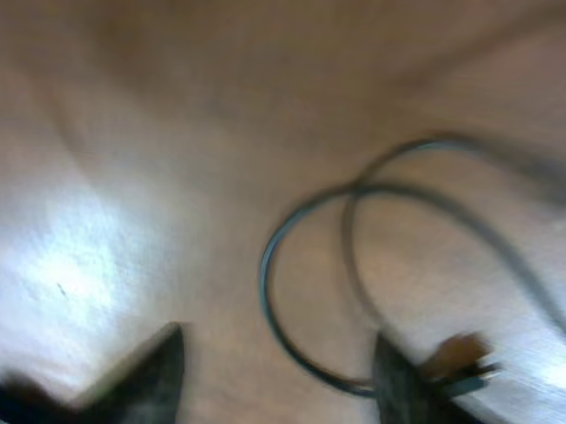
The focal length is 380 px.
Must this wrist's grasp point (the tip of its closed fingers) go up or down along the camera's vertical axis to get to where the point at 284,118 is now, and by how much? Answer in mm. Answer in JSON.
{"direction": "up", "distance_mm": 95}

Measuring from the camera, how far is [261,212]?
0.874ft

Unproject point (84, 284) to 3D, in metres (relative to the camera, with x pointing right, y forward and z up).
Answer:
(-0.171, 0.327, -0.062)

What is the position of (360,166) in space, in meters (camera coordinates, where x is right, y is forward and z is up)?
(0.049, 0.241, 0.029)

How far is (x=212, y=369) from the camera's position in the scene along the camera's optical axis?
12.36 inches

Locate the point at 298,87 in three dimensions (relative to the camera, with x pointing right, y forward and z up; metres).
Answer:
(0.010, 0.238, 0.078)

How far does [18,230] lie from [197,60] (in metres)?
0.225

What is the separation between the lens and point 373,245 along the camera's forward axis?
252 millimetres

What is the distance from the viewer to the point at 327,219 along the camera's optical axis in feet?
0.838

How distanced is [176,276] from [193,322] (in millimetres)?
40

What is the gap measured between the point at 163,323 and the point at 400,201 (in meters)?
0.212

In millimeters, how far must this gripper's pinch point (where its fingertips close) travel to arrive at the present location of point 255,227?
178

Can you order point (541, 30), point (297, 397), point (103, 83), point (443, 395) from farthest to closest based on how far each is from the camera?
point (297, 397)
point (103, 83)
point (541, 30)
point (443, 395)

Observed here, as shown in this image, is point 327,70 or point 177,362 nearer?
point 177,362

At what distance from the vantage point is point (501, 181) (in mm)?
222

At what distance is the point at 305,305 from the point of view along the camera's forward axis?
0.906 feet

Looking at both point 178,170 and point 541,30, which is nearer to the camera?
point 541,30

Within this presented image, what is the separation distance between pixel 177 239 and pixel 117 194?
0.059 meters

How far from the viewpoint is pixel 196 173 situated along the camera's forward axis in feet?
0.892

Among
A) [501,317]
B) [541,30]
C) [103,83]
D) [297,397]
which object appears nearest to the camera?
[541,30]

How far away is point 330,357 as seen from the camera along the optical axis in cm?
28.2

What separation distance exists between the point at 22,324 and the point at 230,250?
0.782 ft

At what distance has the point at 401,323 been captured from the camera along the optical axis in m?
0.261

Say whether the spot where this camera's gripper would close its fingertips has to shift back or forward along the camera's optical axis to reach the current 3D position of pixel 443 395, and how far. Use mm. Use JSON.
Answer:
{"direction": "back", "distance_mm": 33}

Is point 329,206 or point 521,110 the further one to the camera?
point 329,206

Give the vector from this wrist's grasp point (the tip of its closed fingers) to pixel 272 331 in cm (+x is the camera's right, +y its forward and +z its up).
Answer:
(-0.7, 19.4, -5.6)

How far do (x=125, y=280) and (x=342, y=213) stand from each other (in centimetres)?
18.8
